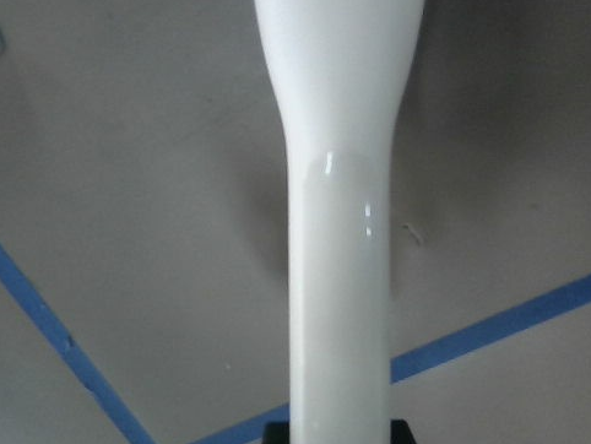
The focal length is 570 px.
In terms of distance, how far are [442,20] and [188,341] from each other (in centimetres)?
14.0

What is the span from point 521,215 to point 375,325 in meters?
0.079

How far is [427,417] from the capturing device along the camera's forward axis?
210 millimetres

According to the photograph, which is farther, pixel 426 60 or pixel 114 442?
pixel 114 442

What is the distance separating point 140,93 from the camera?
0.607 ft

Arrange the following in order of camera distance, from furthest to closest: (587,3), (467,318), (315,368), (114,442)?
(114,442) > (467,318) > (587,3) > (315,368)

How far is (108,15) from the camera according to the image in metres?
0.180

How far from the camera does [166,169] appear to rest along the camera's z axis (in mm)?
191

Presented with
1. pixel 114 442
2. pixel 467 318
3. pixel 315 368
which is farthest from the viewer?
pixel 114 442

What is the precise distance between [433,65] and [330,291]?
0.083 m

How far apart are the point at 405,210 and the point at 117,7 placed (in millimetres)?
111

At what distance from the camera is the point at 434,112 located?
0.175 m

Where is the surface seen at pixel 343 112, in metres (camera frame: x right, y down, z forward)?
(0.011, -0.024, 0.128)

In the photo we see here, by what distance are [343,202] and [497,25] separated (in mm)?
80

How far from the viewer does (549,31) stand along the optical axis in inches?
6.49

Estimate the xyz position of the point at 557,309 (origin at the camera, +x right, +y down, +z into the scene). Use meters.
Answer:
(0.089, 0.030, 0.190)

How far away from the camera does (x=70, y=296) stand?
8.33 inches

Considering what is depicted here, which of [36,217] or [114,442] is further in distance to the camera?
[114,442]

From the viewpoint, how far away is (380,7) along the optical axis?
12.6cm

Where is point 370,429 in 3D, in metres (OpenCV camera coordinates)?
(0.017, 0.048, 0.128)

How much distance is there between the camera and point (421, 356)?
0.202m

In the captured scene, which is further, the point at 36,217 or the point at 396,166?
the point at 36,217

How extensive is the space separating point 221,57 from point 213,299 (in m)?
0.084
